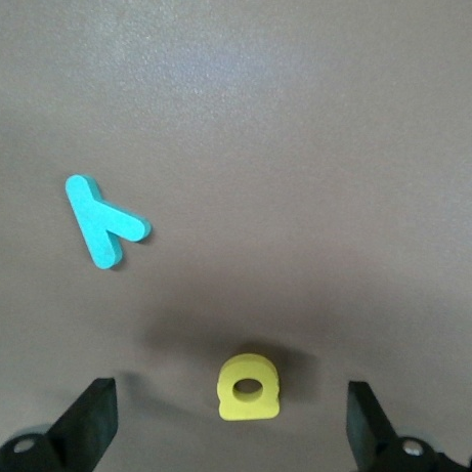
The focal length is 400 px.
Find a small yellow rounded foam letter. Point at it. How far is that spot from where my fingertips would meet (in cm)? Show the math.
Where the fingertips would meet: pixel (235, 390), depth ≈ 16.4 cm
Small yellow rounded foam letter: pixel (240, 405), depth ≈ 15.7 cm
Forward = object depth - fingertip depth = 15.7 - 16.4 = -0.7 cm
Right of the fingertips ≈ 0.2 cm
Down from the fingertips ≈ 0.4 cm
Straight-line distance = √(forward² + right² + down²) = √((-0.7)² + 0.2² + 0.4²) = 0.8 cm
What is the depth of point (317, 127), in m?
0.149
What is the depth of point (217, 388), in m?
0.164
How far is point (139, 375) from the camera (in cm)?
16.2
